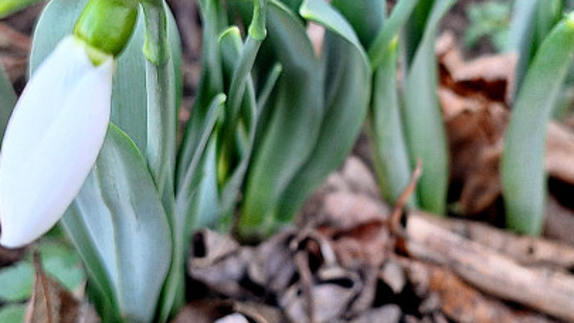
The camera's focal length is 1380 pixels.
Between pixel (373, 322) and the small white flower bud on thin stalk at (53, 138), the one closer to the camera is the small white flower bud on thin stalk at (53, 138).
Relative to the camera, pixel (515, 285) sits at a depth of 0.212 metres.
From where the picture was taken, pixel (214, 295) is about 0.208 metres away.
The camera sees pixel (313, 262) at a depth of 0.217 metres.
